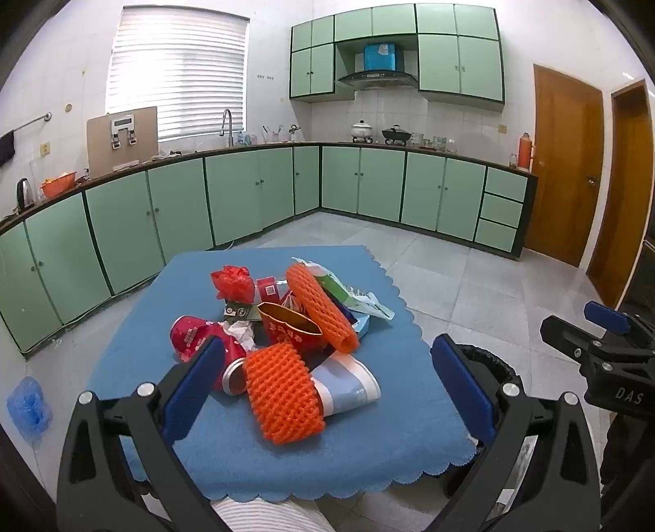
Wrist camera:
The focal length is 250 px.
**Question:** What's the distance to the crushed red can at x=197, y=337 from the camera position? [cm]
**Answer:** Approx. 32 cm

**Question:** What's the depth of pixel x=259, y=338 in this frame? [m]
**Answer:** Approx. 0.38 m

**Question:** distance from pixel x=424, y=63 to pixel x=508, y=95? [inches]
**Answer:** Approx. 37 in

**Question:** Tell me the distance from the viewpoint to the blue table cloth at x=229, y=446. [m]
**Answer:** Approx. 0.22 m

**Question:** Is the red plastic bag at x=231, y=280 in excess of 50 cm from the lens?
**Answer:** No

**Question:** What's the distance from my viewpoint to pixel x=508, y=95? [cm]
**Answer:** Approx. 157 cm

